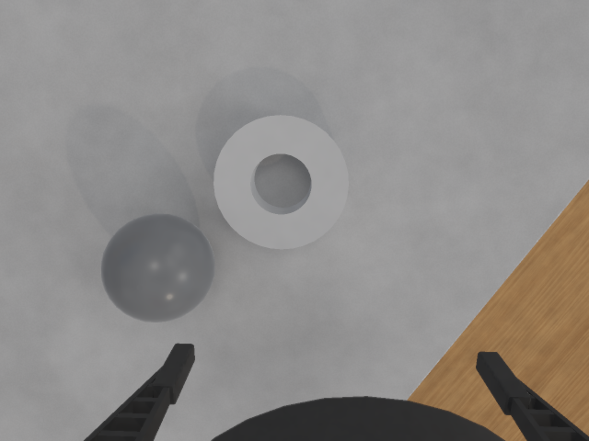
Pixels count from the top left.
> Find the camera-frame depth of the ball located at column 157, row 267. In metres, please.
0.193
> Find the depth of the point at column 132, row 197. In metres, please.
0.241
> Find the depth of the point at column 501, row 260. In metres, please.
0.245
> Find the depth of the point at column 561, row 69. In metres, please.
0.221
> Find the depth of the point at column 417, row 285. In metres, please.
0.250
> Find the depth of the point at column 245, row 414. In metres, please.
0.272
